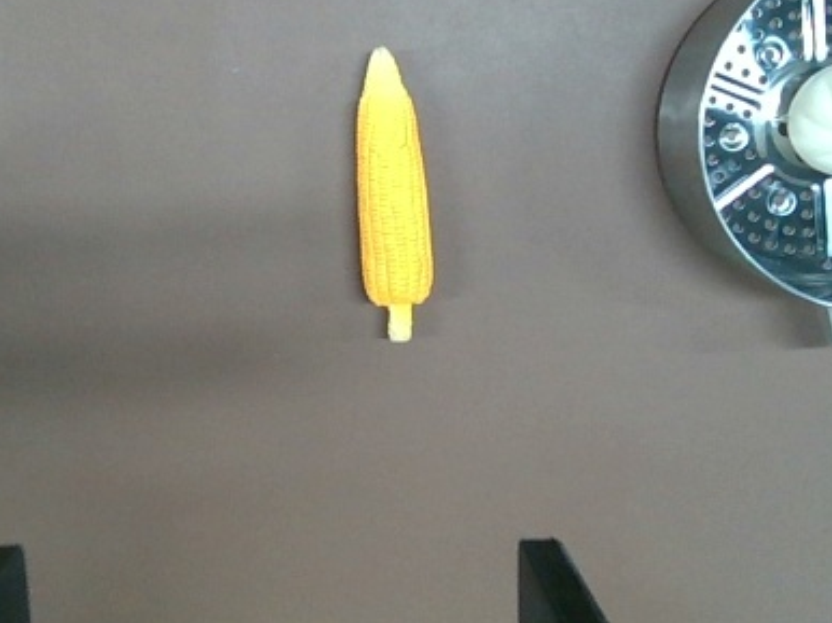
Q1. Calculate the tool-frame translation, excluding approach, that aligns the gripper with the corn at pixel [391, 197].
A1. right: 57 mm, up: 49 mm

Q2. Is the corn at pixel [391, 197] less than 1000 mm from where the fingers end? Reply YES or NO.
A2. YES

